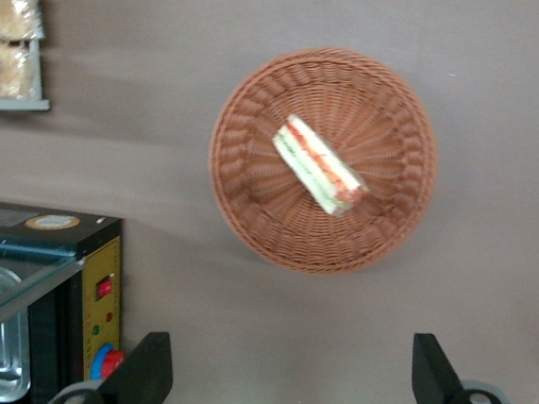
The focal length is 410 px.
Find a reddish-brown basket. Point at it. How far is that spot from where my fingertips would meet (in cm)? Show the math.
Where the fingertips would meet: pixel (295, 339), depth ≈ 16.3 cm
Reddish-brown basket: pixel (355, 101), depth ≈ 55.0 cm
Forward = object depth - fingertip depth = 55.0 - 16.3 = 38.7 cm
Right of the fingertips ≈ 5.1 cm
Down from the fingertips ≈ -19.4 cm
Distance = √(forward² + right² + down²) = √(38.7² + 5.1² + (-19.4)²) = 43.6 cm
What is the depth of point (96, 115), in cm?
56.9
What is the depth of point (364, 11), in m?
0.534
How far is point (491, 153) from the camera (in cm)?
57.9
